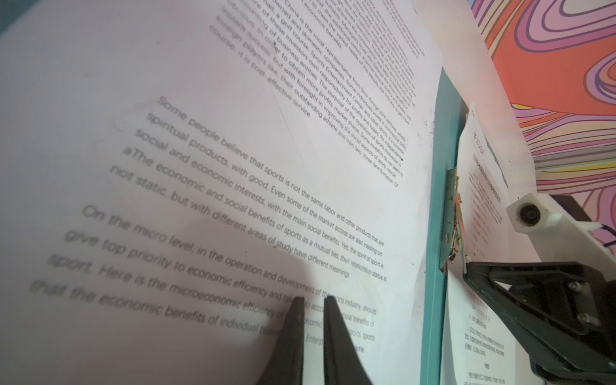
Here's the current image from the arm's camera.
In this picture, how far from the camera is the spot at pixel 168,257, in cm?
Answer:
Roughly 7.0 centimetres.
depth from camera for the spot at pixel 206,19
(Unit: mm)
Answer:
Roughly 86 millimetres.
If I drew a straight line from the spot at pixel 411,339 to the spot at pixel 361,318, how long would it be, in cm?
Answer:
Roughly 5.5 centimetres.
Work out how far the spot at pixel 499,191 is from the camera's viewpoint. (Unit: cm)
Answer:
Roughly 32.4 centimetres.
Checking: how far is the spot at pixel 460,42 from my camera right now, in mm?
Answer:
Roughly 293 millimetres.
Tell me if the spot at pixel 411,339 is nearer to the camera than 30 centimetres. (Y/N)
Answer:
Y.
